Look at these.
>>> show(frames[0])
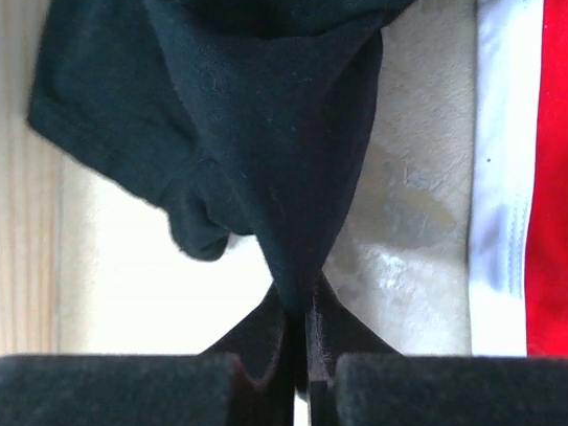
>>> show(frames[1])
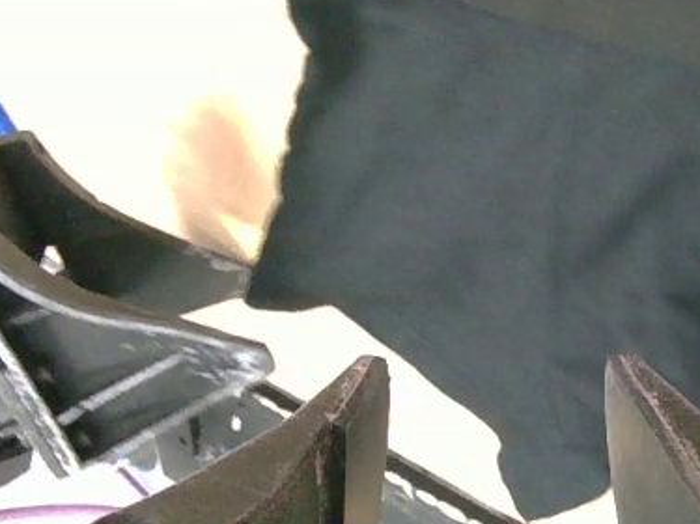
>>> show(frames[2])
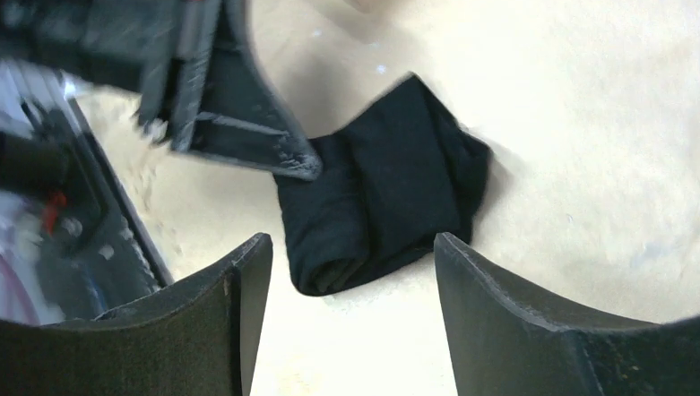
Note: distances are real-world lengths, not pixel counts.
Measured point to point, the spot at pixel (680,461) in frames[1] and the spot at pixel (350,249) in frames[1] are 27.1 centimetres apart.
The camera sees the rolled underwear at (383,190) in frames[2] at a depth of 22.6 centimetres.
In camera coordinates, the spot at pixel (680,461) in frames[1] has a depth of 8.7 centimetres.
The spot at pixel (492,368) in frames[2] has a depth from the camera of 8.6 centimetres.
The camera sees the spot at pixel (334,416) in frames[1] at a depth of 11.0 centimetres.
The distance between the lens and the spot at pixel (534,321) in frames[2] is 6.7 centimetres.
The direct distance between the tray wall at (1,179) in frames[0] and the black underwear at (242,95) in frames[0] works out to 12.6 centimetres.
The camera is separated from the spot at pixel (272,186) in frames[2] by 28.7 centimetres.
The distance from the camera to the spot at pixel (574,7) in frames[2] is 21.6 centimetres.
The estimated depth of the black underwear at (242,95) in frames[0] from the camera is 11.9 centimetres.
